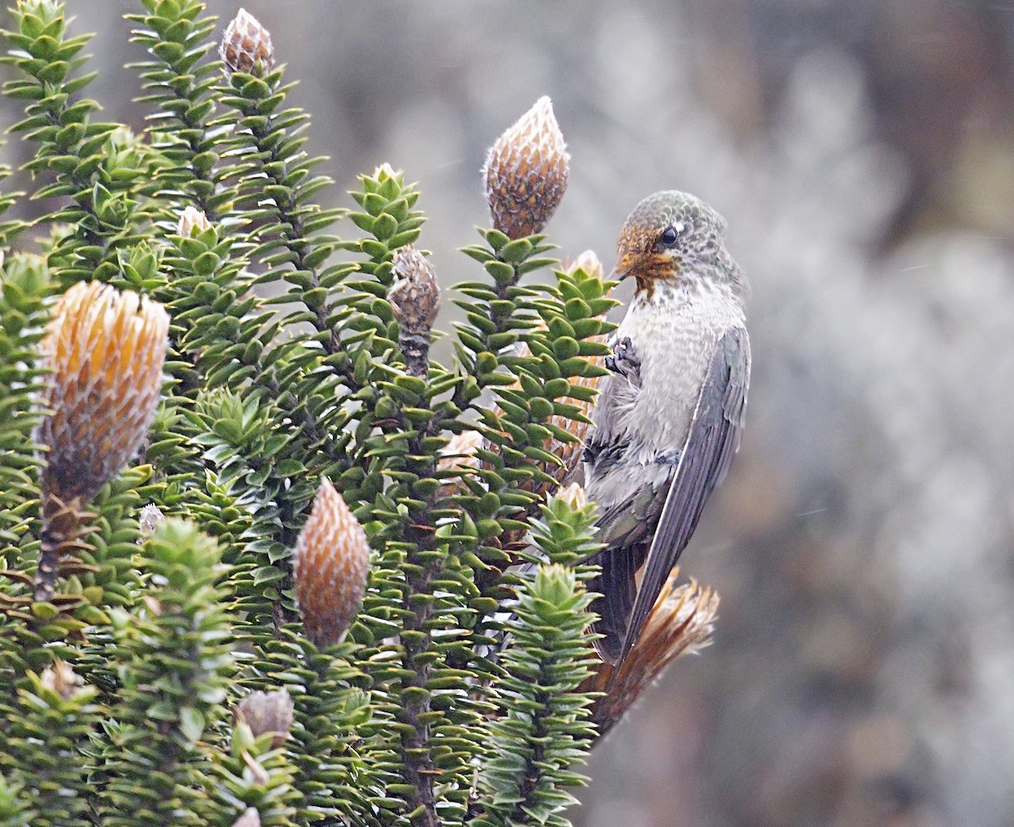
Question: Width of the dried flower head near (100, 385) greater than 0.01 meters?
Answer: yes

Question: what depth is the dried flower head near (100, 385) at
Answer in m.
Answer: 0.336 meters

Question: How much length does the dried flower head near (100, 385) have? Answer in m.
Answer: 0.043 meters

